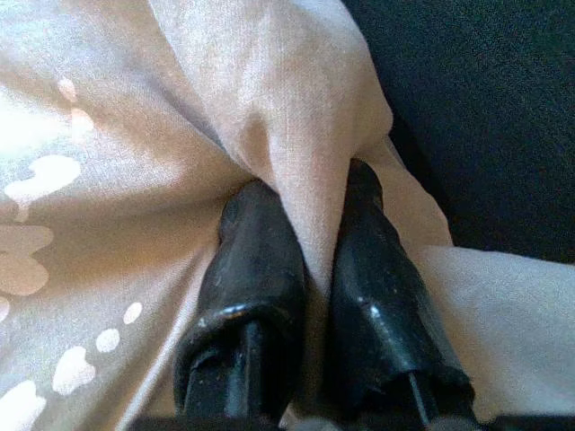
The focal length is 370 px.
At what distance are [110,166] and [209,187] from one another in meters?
0.021

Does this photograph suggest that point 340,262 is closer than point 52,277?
Yes

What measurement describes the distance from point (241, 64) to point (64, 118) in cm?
4.4

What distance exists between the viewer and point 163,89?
7.5 centimetres

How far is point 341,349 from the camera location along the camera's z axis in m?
0.055

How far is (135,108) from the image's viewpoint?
0.076 metres

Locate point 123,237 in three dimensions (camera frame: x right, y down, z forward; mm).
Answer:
(-37, 6, 83)

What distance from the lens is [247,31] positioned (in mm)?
61

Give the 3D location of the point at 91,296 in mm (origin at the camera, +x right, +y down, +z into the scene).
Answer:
(-45, 20, 82)

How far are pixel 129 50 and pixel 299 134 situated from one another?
0.045 metres

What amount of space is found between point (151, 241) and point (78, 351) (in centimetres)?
2.8

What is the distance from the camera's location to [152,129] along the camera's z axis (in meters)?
0.075

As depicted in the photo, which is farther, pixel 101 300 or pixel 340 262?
pixel 101 300

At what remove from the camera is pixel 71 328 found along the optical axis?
0.261 feet

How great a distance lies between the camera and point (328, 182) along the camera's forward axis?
0.194 feet

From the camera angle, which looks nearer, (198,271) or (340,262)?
(340,262)

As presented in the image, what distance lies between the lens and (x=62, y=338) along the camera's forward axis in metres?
0.079

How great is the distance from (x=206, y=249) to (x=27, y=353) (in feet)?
0.142

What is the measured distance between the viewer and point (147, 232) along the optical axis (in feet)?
0.273

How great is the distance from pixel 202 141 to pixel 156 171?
12mm

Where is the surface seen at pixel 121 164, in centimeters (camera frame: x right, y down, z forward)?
(-3.5, -1.0, 7.6)
